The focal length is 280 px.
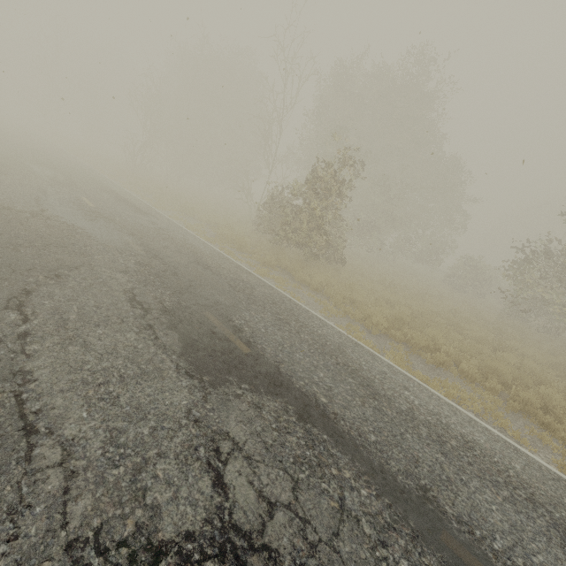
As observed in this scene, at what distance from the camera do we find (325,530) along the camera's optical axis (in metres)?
2.76

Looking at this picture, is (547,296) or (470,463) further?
(547,296)

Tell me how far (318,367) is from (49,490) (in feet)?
13.5

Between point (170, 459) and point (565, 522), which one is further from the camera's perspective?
point (565, 522)

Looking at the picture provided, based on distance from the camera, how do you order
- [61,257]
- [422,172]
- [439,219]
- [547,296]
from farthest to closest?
[439,219] > [422,172] > [547,296] > [61,257]

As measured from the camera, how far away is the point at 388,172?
26.7 metres

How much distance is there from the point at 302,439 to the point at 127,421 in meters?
2.14

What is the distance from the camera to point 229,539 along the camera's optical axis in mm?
2455

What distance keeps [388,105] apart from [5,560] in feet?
87.2

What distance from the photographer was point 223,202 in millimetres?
28812

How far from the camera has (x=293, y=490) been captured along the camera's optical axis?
3.03 m

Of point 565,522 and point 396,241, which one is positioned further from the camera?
point 396,241

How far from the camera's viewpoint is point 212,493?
276cm

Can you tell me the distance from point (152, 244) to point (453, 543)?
31.2 ft

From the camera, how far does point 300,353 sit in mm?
5797

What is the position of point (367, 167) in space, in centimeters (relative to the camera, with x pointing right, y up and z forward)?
(795, 1086, 2664)

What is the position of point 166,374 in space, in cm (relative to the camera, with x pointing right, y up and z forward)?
(-165, -130, 402)

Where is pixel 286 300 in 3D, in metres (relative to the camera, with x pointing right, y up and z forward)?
(0.10, -0.53, 8.71)

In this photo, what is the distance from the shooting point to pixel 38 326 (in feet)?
13.6

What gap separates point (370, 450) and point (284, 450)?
130 cm

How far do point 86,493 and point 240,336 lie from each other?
3.36 metres

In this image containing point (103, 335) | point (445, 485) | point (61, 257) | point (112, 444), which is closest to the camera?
point (112, 444)

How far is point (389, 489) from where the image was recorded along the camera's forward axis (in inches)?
135
